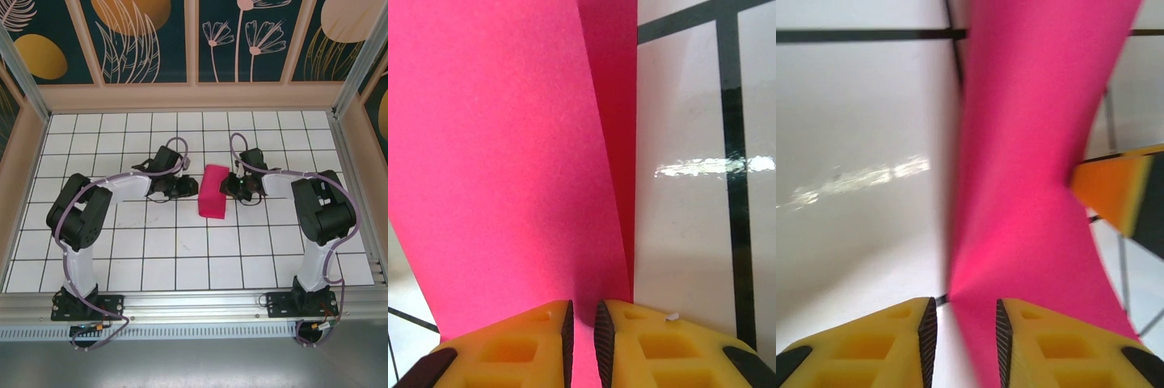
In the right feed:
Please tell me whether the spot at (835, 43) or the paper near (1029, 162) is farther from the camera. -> The paper near (1029, 162).
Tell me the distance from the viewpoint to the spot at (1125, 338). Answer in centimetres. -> About 6.7 cm.
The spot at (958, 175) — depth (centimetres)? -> Approximately 12.7 cm.
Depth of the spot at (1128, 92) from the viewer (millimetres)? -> Somewhere near 195 mm.
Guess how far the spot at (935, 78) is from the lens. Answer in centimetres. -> Depth: 11.8 cm.
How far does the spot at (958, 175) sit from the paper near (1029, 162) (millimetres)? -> That's roughly 35 mm.
